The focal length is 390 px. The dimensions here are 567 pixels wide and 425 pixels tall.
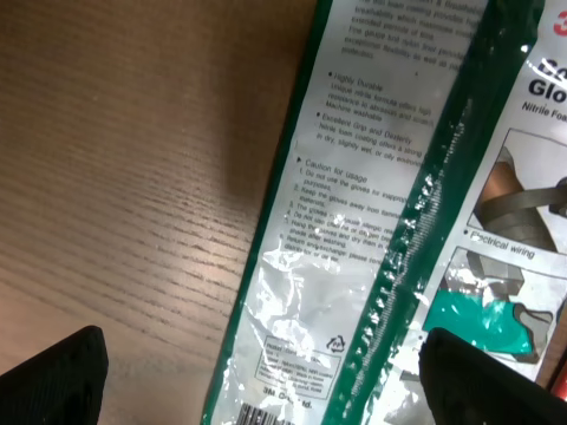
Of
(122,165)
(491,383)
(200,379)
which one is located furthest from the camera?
(200,379)

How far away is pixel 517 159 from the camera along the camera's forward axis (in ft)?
0.471

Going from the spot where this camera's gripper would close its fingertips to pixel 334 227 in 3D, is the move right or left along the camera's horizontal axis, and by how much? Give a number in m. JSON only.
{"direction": "right", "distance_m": 0.027}

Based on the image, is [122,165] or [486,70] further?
[122,165]

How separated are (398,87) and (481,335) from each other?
10.4 centimetres

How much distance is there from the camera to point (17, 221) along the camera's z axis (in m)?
0.171

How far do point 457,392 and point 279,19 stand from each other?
136 millimetres

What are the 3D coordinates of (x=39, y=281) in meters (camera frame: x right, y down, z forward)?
(-0.118, 0.034, 0.178)

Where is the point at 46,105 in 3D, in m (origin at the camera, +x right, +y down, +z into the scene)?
(-0.102, -0.046, 0.159)

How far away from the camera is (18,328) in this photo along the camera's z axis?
0.184 m

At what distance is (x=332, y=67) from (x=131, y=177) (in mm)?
95

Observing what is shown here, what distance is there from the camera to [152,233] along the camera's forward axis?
170 mm

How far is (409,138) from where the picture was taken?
0.145m

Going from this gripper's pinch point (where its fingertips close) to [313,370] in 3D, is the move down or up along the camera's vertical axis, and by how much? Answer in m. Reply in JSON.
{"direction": "down", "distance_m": 0.035}

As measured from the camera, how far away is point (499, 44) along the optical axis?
0.134m

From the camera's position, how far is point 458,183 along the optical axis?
0.147 meters

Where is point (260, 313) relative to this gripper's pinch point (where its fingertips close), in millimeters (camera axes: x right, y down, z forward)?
(-4, 10, 72)

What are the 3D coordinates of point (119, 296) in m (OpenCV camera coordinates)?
(-0.078, 0.040, 0.178)

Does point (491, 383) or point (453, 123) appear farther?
point (453, 123)

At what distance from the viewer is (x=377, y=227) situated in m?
0.154

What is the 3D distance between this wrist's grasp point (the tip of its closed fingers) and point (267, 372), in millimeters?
85

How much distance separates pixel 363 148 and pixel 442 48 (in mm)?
43

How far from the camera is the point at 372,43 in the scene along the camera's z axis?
0.138 m

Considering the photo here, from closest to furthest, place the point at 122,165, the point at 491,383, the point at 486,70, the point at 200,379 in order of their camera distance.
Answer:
the point at 491,383 < the point at 486,70 < the point at 122,165 < the point at 200,379

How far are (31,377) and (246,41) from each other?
13.3 cm

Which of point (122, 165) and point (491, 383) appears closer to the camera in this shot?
point (491, 383)
